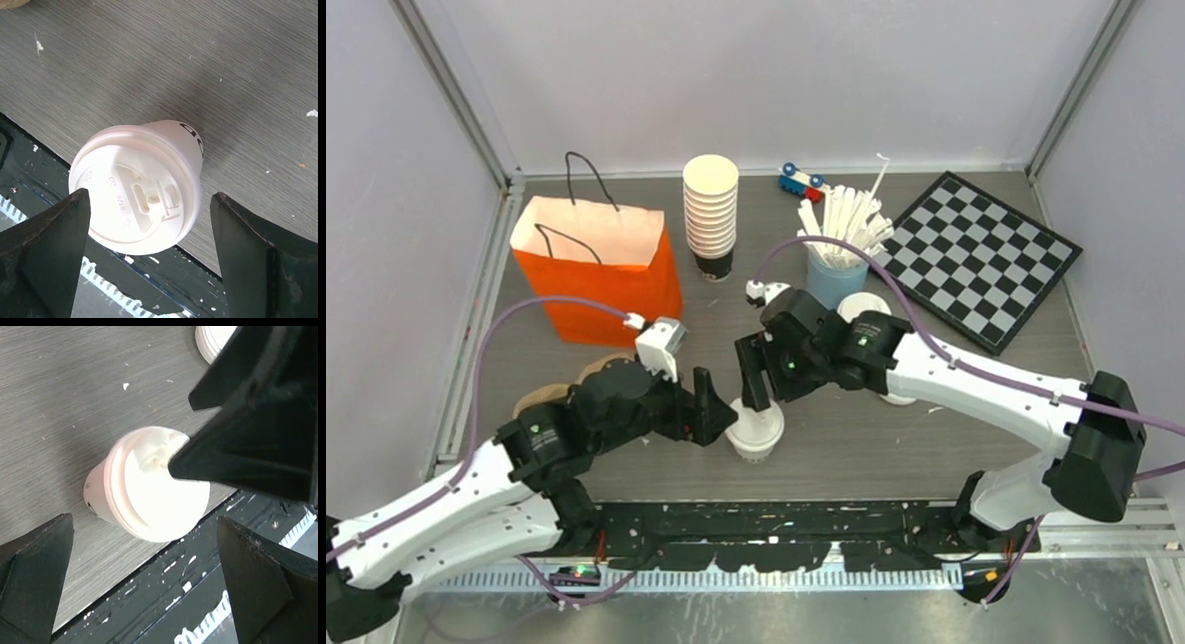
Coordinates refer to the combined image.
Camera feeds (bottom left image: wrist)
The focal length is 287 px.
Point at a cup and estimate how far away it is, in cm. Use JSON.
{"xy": [146, 485], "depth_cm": 20.3}
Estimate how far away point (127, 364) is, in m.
0.34
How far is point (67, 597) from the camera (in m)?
0.29
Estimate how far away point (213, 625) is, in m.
0.37
